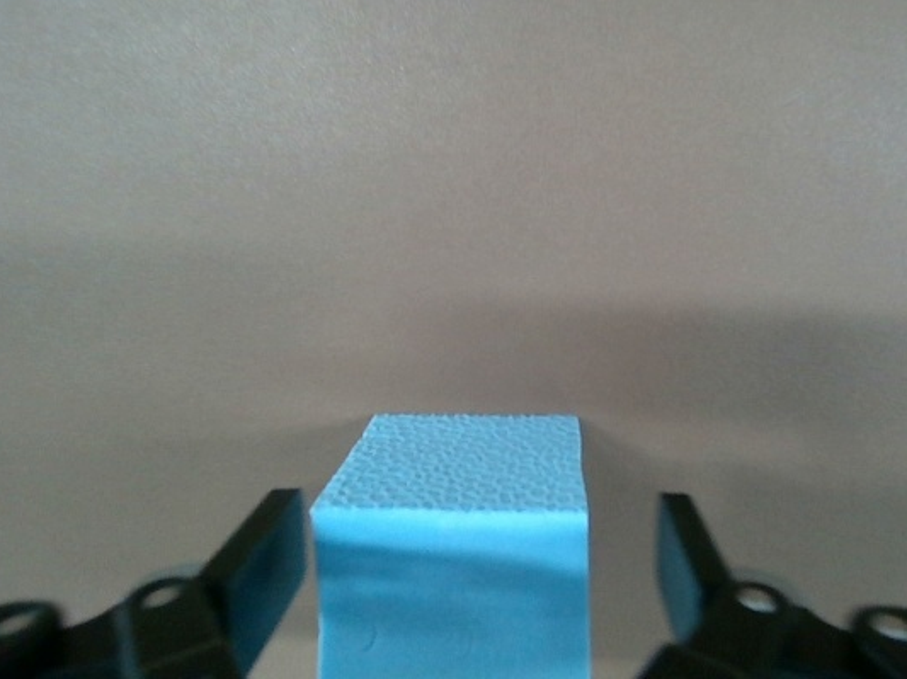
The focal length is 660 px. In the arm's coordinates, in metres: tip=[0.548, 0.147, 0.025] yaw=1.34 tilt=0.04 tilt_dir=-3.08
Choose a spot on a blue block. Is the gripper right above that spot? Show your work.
Blue block: pixel (450, 543)
Spot straight below the gripper: (486, 512)
Offset right in the image ~ -0.005 m
Offset up in the image ~ 0.006 m (measured parallel to the ground, though from here the point appears below the landing spot)
Image right, in the arm's axes = (cos(yaw), sin(yaw)) = (cos(1.34), sin(1.34)) = (0.229, 0.973)
Image up, in the arm's axes = (-sin(yaw), cos(yaw)) = (-0.973, 0.229)
Move = offset right * image right + offset up * image up = -0.005 * (0.229, 0.973) + 0.006 * (-0.973, 0.229) = (-0.007, -0.003) m
Target = tip + move = (0.548, 0.147) + (-0.007, -0.003) = (0.541, 0.144) m
Distance to move = sqrt((-0.007)**2 + (-0.003)**2) = 0.008 m
Lined up (within 0.02 m)? 0.008 < 0.02, so yes
